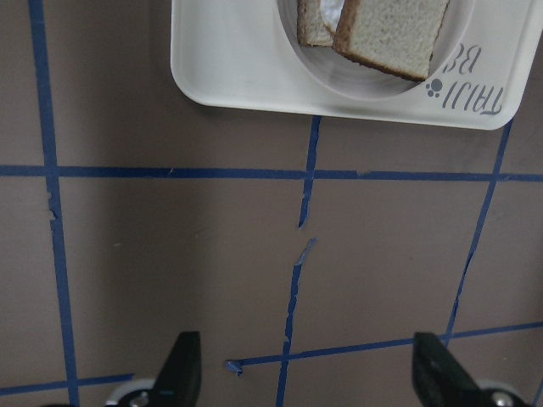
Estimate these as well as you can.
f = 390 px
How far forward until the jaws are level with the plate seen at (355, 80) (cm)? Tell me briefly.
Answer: 24.3 centimetres in the pointing direction.
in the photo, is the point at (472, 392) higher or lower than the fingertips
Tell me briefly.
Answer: The point at (472, 392) is lower in the photo.
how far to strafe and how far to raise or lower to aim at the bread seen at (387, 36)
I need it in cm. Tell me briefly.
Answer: Go 8.3 centimetres right and 18.0 centimetres up.
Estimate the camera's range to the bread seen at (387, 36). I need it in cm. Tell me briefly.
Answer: 33.5 centimetres or so.
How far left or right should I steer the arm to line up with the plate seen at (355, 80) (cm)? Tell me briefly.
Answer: 6.5 centimetres right, approximately.
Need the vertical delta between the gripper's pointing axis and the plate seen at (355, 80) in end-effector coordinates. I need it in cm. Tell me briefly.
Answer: Shift 15.2 centimetres up to line up.
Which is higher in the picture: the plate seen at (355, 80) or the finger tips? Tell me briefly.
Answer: The plate seen at (355, 80) is higher in the picture.
